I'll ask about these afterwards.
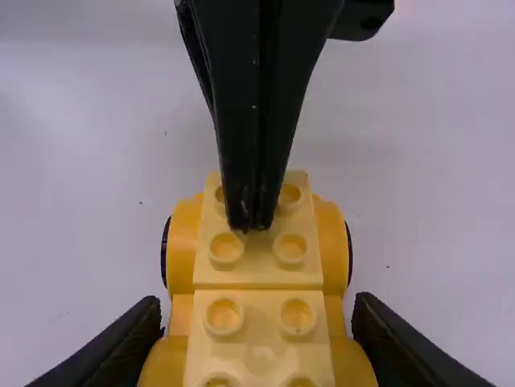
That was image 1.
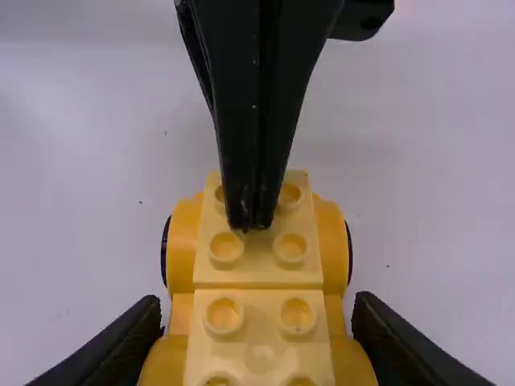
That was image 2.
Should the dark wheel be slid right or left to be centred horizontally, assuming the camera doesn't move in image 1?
right
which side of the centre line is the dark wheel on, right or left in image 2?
left
